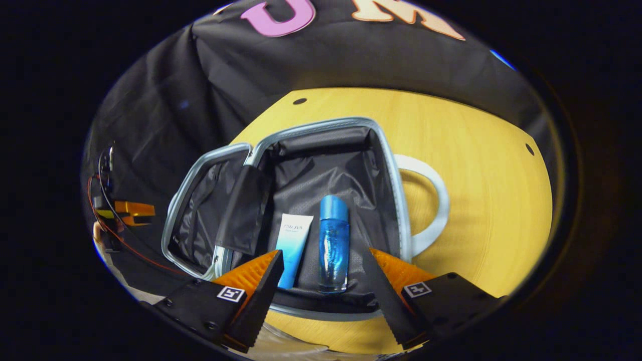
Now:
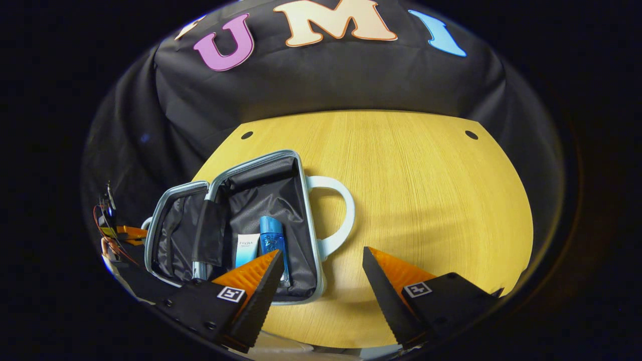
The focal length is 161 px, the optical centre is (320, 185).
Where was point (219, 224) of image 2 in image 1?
[260, 198]
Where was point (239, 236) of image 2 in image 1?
[284, 217]
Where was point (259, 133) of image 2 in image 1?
[314, 100]
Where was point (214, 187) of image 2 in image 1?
[259, 150]
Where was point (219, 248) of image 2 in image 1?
[256, 231]
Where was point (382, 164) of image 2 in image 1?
[456, 157]
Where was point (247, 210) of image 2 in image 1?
[299, 184]
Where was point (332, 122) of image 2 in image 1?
[400, 101]
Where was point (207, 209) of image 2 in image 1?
[247, 178]
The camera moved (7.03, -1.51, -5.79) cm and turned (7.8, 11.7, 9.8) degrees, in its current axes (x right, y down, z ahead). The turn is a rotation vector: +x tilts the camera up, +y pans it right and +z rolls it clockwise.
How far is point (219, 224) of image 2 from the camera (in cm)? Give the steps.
Match in image 1: (260, 198)
Lens distortion: too large to triangulate
Depth by eye ≈ 27.8 cm
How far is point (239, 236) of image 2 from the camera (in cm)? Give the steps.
Match in image 1: (284, 217)
Lens distortion: too large to triangulate
Depth by eye ≈ 28.0 cm
